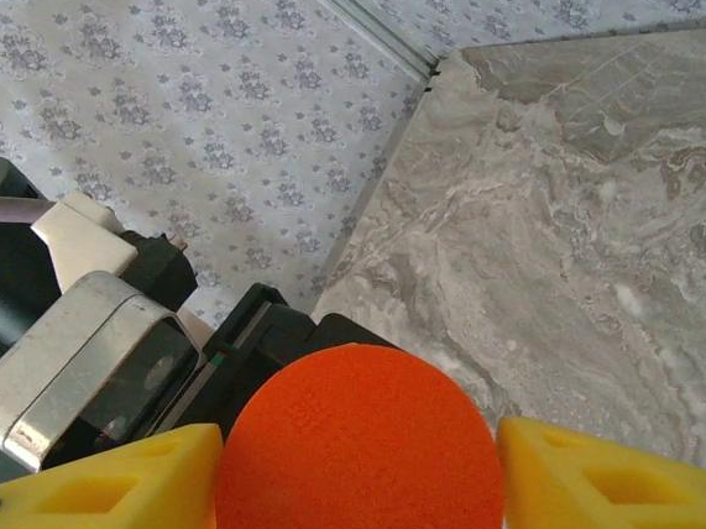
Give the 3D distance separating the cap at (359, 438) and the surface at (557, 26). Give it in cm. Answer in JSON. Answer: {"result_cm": 61.1}
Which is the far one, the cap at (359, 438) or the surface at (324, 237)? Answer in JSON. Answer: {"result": "surface at (324, 237)"}
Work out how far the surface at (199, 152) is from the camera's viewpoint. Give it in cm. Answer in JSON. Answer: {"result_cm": 70.1}
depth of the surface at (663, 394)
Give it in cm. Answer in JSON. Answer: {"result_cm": 35.2}
